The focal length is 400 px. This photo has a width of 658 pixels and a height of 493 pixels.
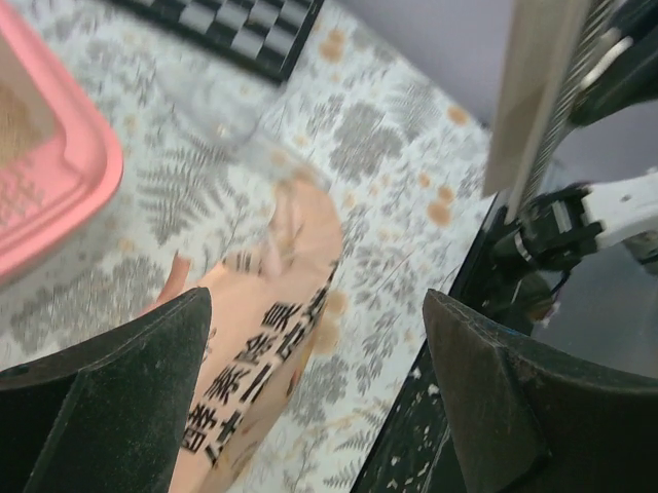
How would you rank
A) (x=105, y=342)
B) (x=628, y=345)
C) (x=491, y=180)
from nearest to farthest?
(x=105, y=342) < (x=491, y=180) < (x=628, y=345)

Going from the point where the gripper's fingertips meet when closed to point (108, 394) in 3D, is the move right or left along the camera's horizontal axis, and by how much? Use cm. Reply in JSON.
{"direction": "left", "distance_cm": 4.1}

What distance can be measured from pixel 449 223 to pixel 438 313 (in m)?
0.47

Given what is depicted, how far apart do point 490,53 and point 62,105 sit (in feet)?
2.05

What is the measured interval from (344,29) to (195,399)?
2.092 ft

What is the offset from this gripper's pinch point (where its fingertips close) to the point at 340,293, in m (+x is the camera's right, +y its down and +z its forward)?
(0.024, 0.032, 0.317)

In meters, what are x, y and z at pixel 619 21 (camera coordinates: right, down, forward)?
(0.109, -0.084, 0.146)

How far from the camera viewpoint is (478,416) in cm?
9.9

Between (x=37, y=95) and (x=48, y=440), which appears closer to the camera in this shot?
(x=48, y=440)

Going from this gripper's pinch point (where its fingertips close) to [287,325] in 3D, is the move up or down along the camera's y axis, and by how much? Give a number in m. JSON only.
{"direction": "down", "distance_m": 0.027}

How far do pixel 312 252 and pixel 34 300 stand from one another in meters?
0.26

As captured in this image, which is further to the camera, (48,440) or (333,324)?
(333,324)

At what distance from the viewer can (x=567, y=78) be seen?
0.12 metres

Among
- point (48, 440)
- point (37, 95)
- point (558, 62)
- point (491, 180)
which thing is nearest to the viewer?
point (48, 440)

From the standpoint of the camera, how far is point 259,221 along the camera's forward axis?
0.46 meters

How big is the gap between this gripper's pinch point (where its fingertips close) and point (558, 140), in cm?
11.8

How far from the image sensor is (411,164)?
0.59 metres

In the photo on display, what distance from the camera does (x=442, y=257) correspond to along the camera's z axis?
0.55 metres

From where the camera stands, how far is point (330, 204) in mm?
338

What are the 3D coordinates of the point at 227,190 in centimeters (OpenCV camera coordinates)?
(-10.7, -6.9, 46.5)

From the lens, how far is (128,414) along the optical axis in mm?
87

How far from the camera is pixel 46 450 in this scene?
6.2cm

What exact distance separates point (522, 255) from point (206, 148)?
0.42 meters

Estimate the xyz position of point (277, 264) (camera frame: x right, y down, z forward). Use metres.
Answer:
(-0.031, 0.010, 0.288)

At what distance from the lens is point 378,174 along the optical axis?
56.2 centimetres

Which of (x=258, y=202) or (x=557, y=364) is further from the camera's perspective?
(x=258, y=202)

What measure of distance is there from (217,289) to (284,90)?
36.6cm
